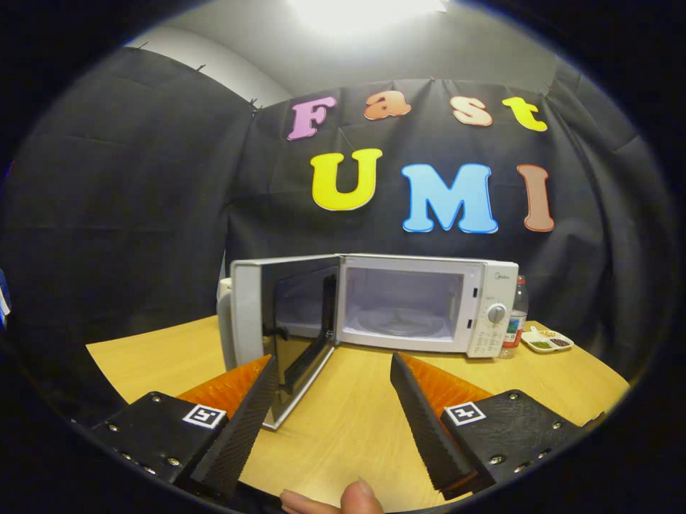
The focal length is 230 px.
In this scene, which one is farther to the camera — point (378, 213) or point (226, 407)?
point (378, 213)

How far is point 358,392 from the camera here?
1.053 feet

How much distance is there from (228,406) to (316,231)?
86.8cm

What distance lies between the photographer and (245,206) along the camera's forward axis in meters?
1.011

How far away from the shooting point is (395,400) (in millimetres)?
295

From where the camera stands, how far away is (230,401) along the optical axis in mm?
79

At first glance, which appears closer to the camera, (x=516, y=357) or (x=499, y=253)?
(x=516, y=357)

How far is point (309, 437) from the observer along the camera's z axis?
0.204m

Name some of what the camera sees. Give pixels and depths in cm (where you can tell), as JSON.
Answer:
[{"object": "wooden counter", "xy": [356, 421], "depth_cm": 24.5}, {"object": "round glass turntable", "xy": [399, 322]}, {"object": "bottle", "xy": [517, 313], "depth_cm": 38.8}, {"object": "white microwave", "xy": [421, 303]}, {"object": "small white divided dish", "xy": [547, 340]}]

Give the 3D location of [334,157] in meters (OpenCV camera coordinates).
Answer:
(-0.035, -0.488, 0.915)

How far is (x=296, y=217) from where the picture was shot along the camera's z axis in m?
0.945

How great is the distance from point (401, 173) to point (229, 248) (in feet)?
2.788

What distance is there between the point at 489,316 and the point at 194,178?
1.162 meters

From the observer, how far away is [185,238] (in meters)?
0.822

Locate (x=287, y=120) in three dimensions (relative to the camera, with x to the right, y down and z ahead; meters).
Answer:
(-0.285, -0.842, 1.022)

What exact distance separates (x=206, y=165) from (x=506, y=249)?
1285 mm

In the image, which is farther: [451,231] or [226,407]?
[451,231]

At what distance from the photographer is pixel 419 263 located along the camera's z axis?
0.454 meters
